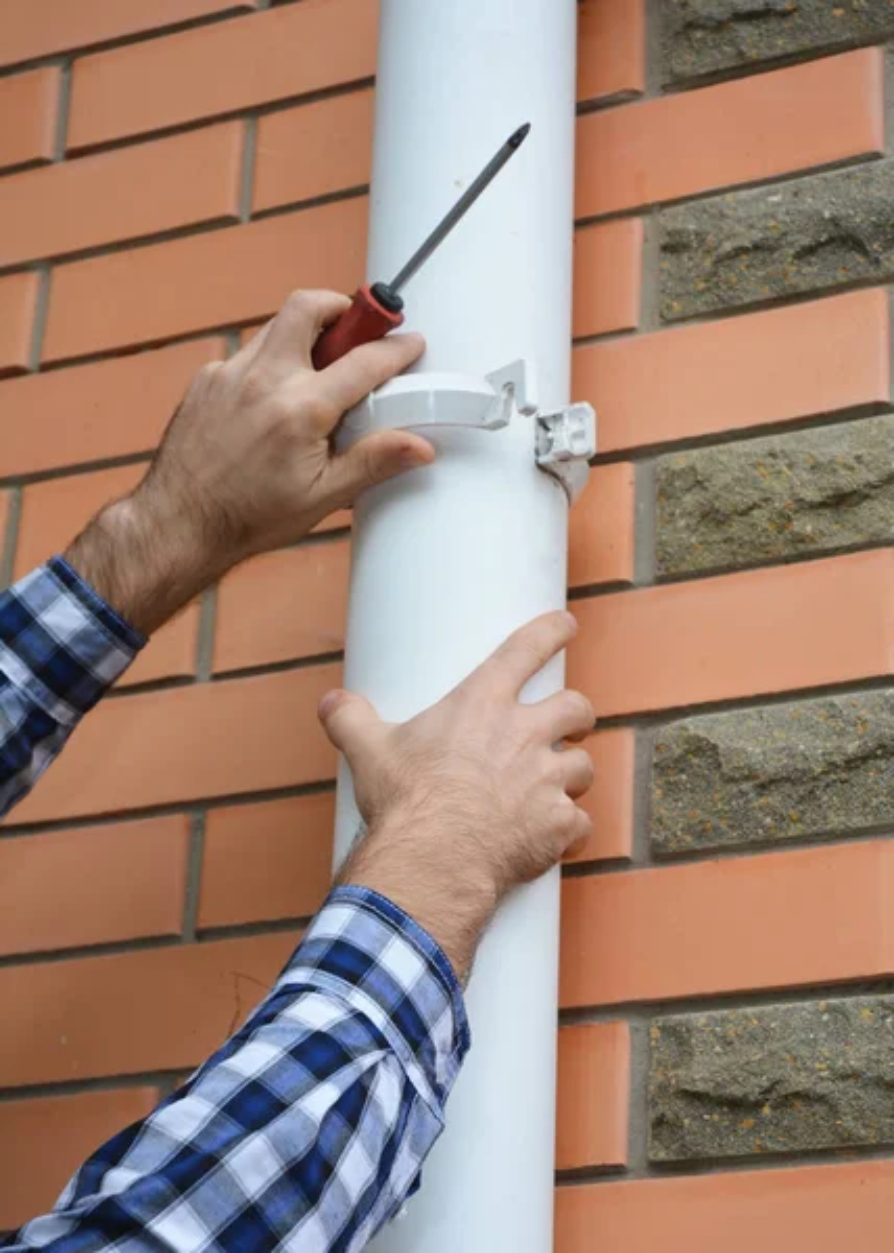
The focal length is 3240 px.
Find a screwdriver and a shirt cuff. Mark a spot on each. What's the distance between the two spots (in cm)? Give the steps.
Screwdriver: at (387, 295), depth ≈ 159.3 cm
Shirt cuff: at (389, 982), depth ≈ 146.6 cm
Offset in the image plane ≈ 32.4 cm
Depth offset = 159.3 - 146.6 = 12.7 cm
Distance = sqrt(offset in the image plane^2 + depth offset^2) = sqrt(32.4^2 + 12.7^2) = 34.8 cm
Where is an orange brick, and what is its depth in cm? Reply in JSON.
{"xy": [191, 746], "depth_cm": 178.9}
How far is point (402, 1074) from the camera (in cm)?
145.2
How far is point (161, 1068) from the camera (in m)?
1.718
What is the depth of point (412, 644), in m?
1.570
